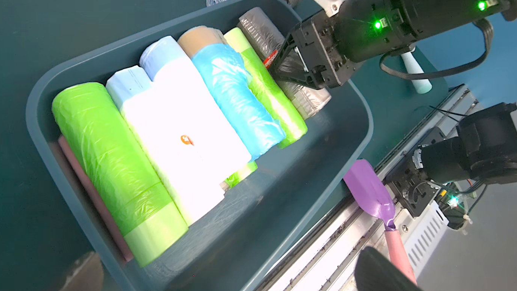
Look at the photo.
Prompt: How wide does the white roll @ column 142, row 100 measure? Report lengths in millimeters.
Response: 40 millimeters

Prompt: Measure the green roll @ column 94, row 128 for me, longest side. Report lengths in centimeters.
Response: 14.3 centimeters

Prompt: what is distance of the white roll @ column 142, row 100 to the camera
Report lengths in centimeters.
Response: 22.8 centimeters

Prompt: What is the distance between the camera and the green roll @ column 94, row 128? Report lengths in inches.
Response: 7.9 inches

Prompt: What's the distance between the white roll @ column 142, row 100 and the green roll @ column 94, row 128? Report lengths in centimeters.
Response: 4.5 centimeters

